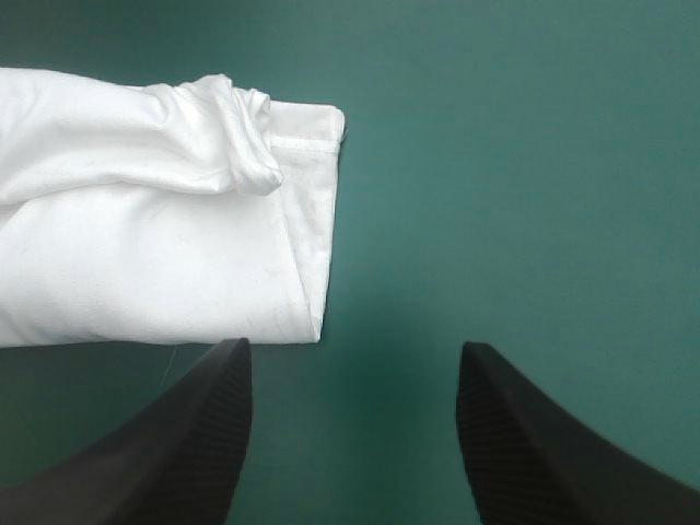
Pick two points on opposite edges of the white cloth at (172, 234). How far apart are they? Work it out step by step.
True size ~ 12.9 cm
Endpoints: (172, 86), (172, 342)
Size in pixels = 342 - 86 = 256 px
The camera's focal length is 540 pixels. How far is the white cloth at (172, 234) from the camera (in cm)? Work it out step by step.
Distance = focal length * true size / size in pixels = 540 * 12.9 / 256 = 27.2 cm
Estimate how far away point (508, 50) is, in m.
0.280
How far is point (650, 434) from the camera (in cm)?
24.8
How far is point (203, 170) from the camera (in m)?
0.277
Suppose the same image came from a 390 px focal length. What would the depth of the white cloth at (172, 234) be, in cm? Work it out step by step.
Distance = focal length * true size / size in pixels = 390 * 12.9 / 256 = 19.7 cm
